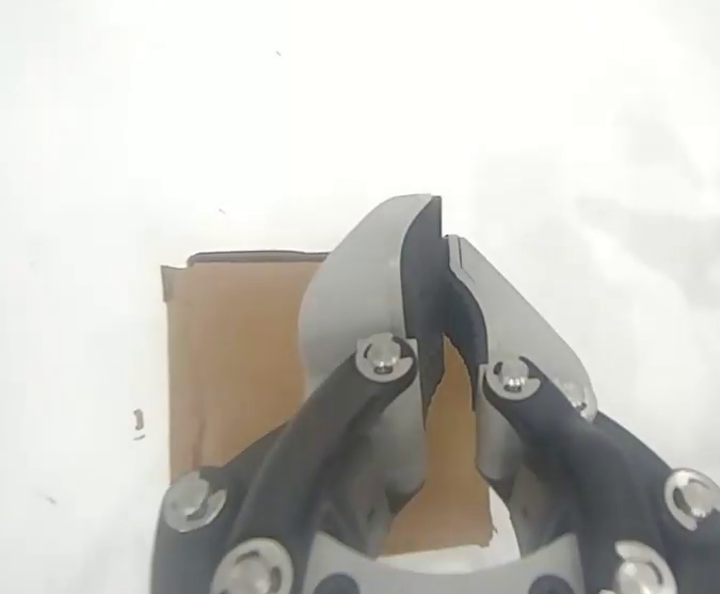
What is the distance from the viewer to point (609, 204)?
227mm

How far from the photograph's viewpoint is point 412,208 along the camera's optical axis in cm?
11.8

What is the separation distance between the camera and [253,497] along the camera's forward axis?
0.074 m

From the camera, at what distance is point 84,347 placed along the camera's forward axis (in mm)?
228

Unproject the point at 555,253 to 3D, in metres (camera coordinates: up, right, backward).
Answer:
(0.020, 0.090, -0.226)

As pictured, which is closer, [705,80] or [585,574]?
[585,574]

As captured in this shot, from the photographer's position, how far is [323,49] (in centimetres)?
23.5

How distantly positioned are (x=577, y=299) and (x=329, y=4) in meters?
0.183

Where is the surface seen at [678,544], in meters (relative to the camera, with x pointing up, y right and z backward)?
(-0.034, 0.043, -0.065)

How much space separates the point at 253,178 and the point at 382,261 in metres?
0.142

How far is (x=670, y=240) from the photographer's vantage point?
225 millimetres

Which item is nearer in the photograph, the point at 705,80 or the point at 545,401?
the point at 545,401

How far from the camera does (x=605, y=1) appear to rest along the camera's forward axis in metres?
0.234

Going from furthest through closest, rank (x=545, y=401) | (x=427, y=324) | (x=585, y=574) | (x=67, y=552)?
(x=67, y=552)
(x=427, y=324)
(x=545, y=401)
(x=585, y=574)

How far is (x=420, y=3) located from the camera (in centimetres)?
23.6

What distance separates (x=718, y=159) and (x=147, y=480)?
0.300 m

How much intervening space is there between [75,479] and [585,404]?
210 mm

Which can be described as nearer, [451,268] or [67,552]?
[451,268]

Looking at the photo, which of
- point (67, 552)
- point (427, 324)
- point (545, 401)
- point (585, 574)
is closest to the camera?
point (585, 574)

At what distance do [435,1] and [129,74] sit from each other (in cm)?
14.7

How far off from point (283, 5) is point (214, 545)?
0.238m

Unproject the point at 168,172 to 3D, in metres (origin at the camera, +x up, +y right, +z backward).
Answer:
(0.055, -0.083, -0.233)

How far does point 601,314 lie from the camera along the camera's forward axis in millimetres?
223
